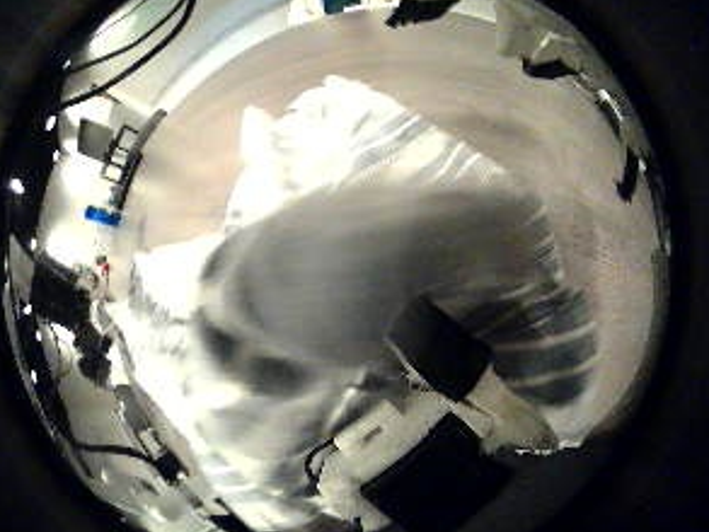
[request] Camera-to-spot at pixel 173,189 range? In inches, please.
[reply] The spot at pixel 173,189 lies at roughly 8.0in from the camera.
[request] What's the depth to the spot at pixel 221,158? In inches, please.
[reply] The spot at pixel 221,158 sits 6.7in from the camera.
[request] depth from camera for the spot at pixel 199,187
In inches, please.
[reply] The range from the camera to the spot at pixel 199,187 is 6.9in.
